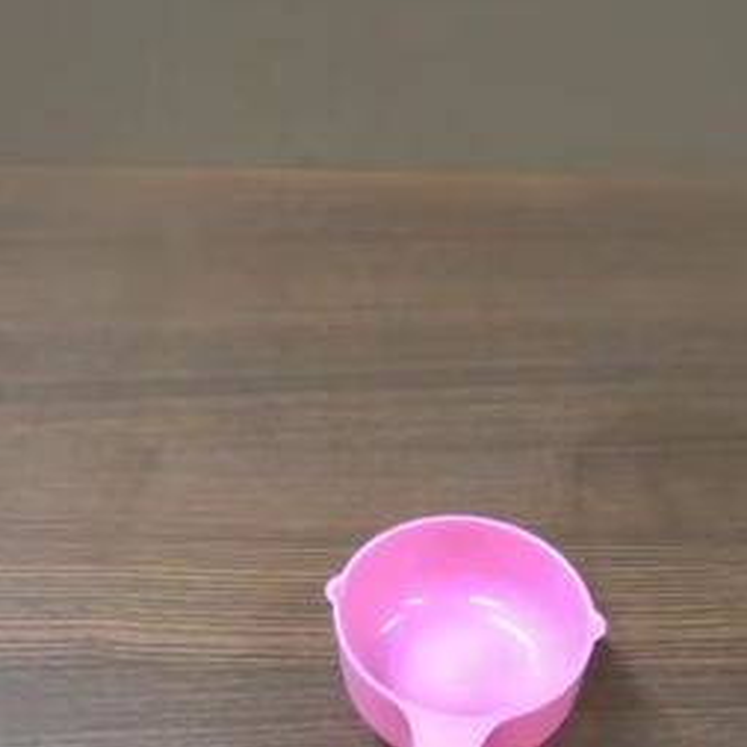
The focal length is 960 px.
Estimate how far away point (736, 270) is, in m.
0.52
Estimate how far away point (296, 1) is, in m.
0.56
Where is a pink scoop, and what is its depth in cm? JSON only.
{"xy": [465, 615], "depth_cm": 30.3}
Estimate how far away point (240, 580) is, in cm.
31.9
